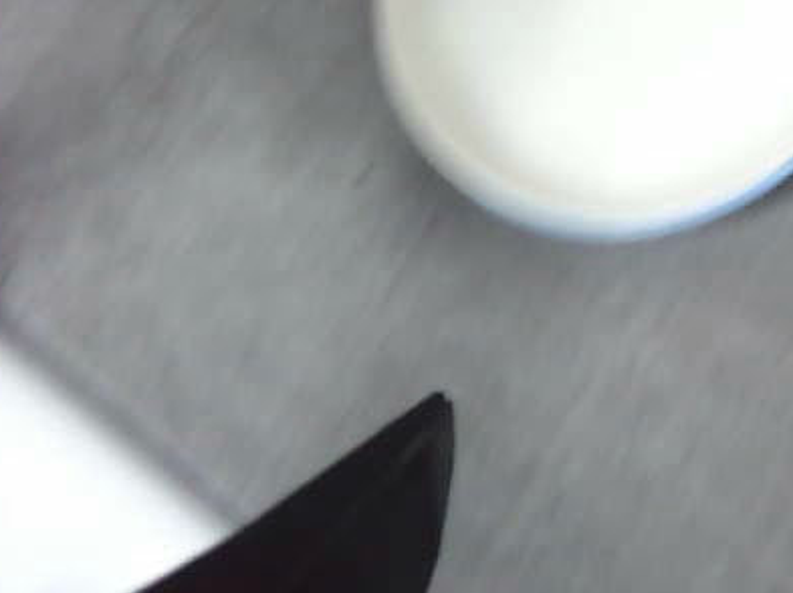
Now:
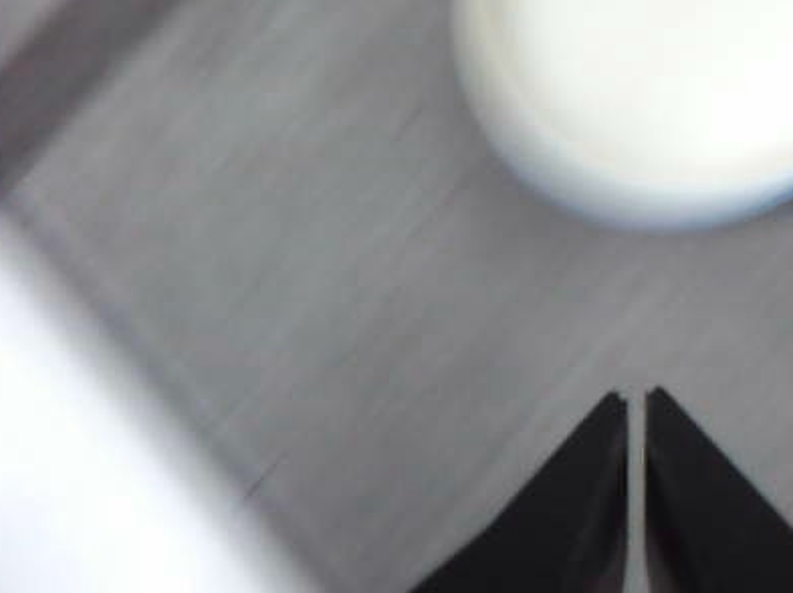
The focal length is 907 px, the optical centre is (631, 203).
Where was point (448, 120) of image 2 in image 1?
[408, 160]
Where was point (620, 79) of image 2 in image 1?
[576, 91]
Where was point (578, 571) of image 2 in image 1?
on the gripper
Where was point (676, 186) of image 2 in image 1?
[651, 200]
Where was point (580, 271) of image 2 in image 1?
[565, 305]
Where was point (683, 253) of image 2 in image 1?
[669, 270]
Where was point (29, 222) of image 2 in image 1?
[12, 329]
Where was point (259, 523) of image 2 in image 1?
out of view
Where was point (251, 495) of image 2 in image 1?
hidden
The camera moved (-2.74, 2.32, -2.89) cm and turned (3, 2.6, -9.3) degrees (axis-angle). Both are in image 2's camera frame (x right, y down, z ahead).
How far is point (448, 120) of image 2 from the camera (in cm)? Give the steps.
Same point in image 1: (408, 160)
Lens distortion: small
Without the rotation = (408, 160) rotated by (-3, -2.6, 9.3) degrees = (371, 168)
Shift in x = 371 - 448 = -77 px
Pixels from centre = 371 - 631 = -260 px
Depth = (focal length * move right - pixels from centre * move ahead) / shift = (907 * (-2.74) - (-260) * (-2.89)) / (-77) = (-2485.18 - 751.4) / (-77) = -3236.58 / (-77) = 42.0 cm
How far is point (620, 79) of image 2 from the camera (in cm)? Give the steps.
Same point in image 1: (576, 91)
Lens distortion: small
Without the rotation = (576, 91) rotated by (-3, -2.6, 9.3) degrees = (550, 128)
Shift in x = 550 - 620 = -70 px
Pixels from centre = 550 - 631 = -81 px
Depth = (focal length * move right - pixels from centre * move ahead) / shift = (907 * (-2.74) - (-81) * (-2.89)) / (-70) = (-2485.18 - 234.09) / (-70) = -2719.27 / (-70) = 38.8 cm
